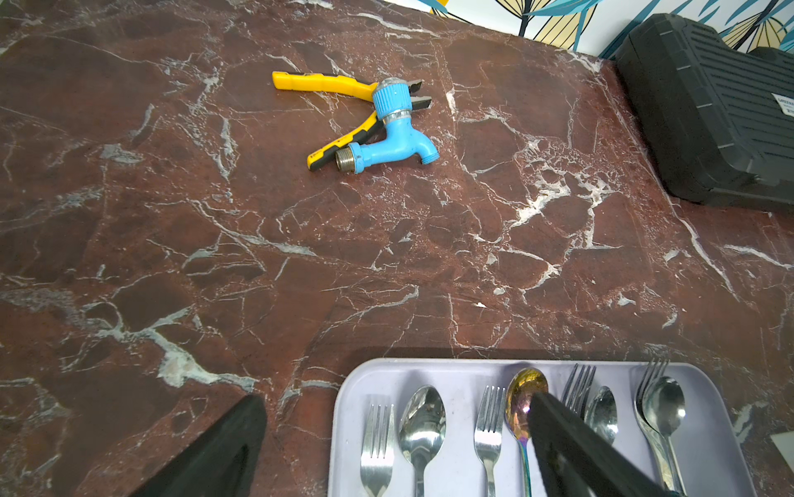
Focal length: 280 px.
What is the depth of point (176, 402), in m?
0.193
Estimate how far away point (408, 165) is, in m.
0.309
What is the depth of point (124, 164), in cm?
24.0
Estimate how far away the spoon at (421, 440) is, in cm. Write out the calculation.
Physical size ≈ 3.2 cm
Edges: (398, 435), (441, 445)
Size in the image = √((441 − 398)² + (445 − 435)²) = 44 px
Depth = focal length × physical size / size in the image = 280 × 3.2 / 44 = 20.4 cm
